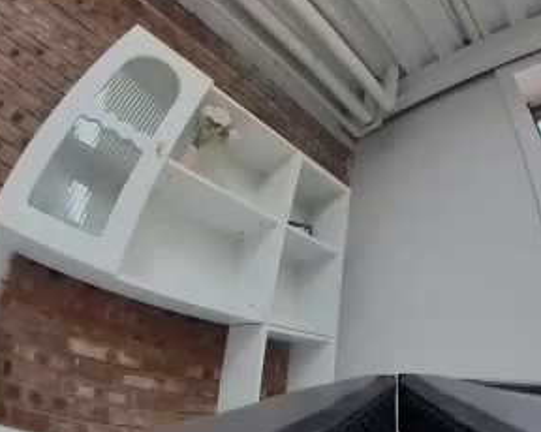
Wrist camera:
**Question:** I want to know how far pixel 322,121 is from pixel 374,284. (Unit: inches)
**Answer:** about 45.6 in

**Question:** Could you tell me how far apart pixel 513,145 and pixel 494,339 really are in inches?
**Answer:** about 36.6 in

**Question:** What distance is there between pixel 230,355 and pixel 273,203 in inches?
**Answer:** about 22.1 in

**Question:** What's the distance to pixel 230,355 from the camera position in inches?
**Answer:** about 37.9 in

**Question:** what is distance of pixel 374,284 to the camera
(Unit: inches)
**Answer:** about 52.6 in

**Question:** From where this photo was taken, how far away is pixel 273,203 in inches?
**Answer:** about 44.1 in

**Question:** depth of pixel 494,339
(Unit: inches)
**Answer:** about 29.1 in

